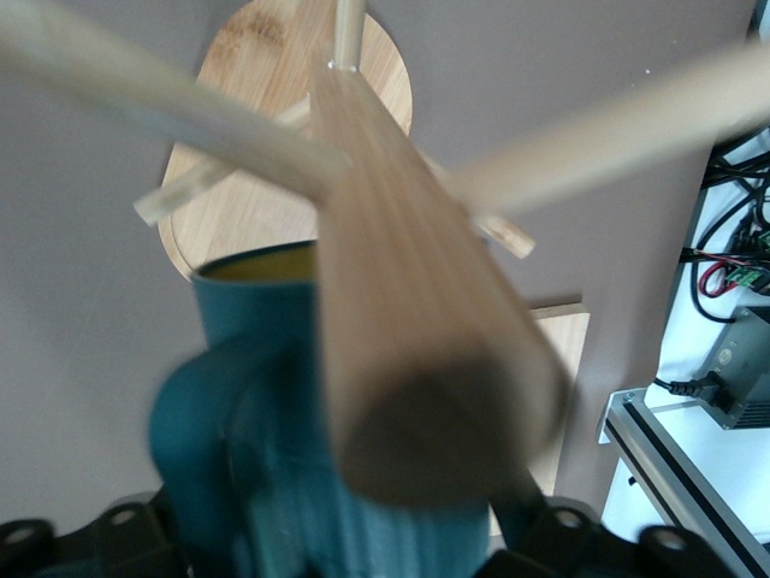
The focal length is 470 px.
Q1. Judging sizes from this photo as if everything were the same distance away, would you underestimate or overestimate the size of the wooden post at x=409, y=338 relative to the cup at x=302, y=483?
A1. overestimate

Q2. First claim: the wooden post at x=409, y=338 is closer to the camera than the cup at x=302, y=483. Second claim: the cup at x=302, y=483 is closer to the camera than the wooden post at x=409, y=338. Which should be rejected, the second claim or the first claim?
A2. the second claim

